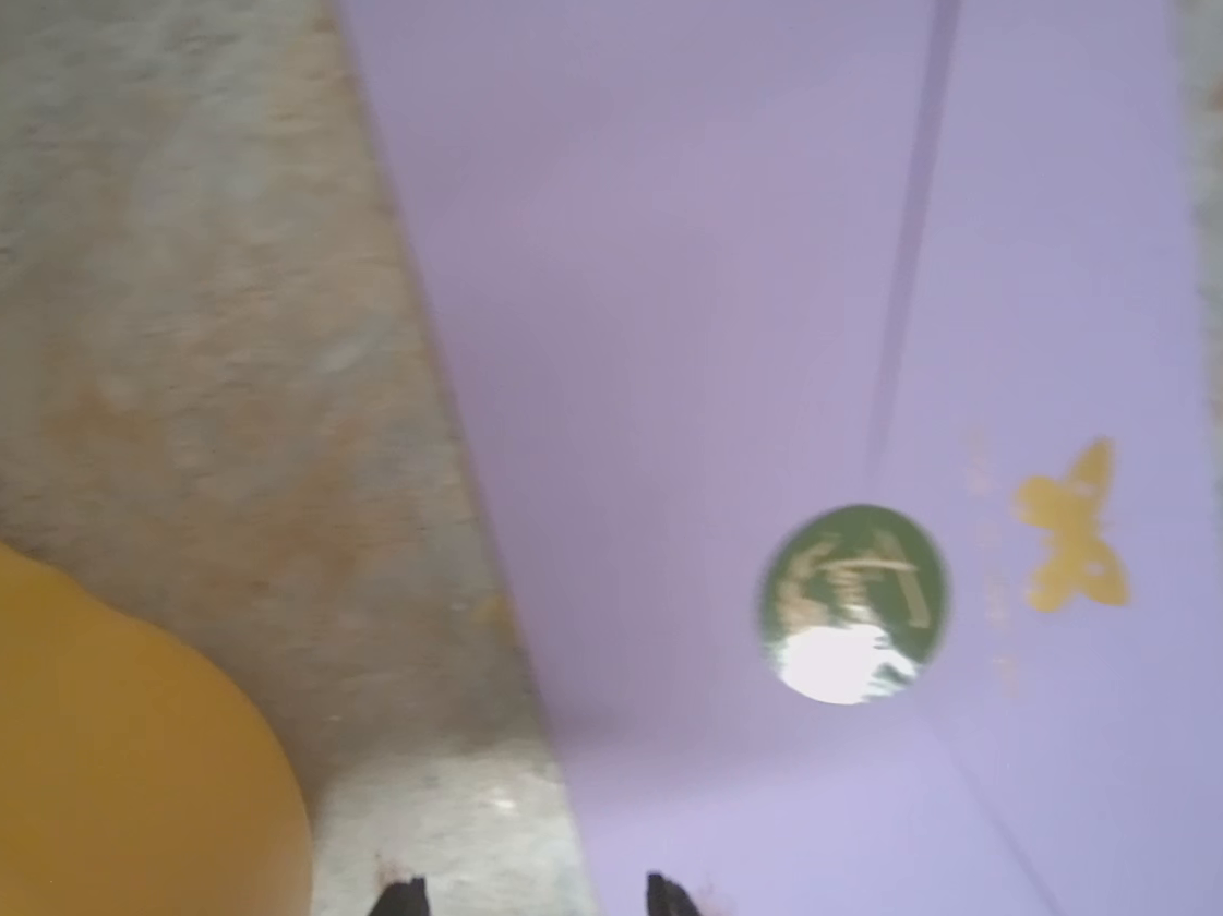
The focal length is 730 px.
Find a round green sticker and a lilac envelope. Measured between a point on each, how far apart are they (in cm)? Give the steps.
Round green sticker: pixel (852, 587), depth ≈ 11.5 cm
Lilac envelope: pixel (765, 64), depth ≈ 10.0 cm
Difference across the image ≈ 7.1 cm
Depth difference = 11.5 - 10.0 = 1.5 cm
Distance = √(difference across the image² + depth difference²) = √(7.1² + 1.5²) = 7.3 cm
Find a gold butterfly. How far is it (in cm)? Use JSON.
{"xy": [1063, 505], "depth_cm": 11.2}
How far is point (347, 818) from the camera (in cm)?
12.4
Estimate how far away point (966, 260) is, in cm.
10.5
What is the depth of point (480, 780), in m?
0.122
